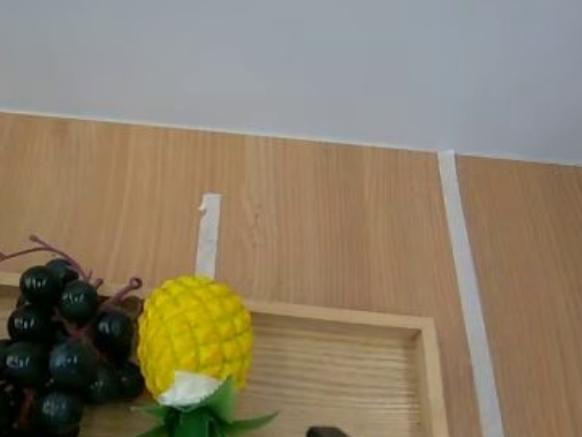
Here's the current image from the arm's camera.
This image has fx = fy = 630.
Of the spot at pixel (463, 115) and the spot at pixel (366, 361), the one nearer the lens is the spot at pixel (366, 361).
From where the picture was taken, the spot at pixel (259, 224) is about 0.413 metres away.
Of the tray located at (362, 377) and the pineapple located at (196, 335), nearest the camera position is the pineapple.
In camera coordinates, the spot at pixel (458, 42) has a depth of 0.406 metres.
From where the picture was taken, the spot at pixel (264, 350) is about 0.348 metres away.
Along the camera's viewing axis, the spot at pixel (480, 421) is 0.352 metres out.
